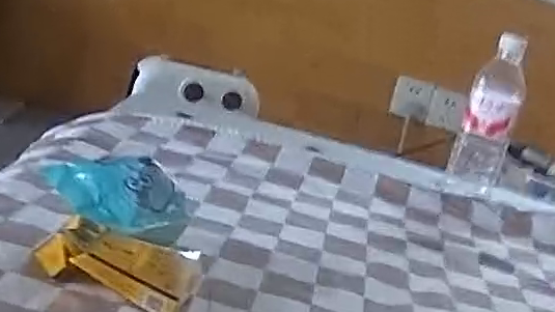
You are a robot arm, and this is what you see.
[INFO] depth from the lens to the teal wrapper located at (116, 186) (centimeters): 49
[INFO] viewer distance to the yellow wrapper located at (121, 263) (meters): 0.44
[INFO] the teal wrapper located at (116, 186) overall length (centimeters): 10
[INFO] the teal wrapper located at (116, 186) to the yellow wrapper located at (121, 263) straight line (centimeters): 7
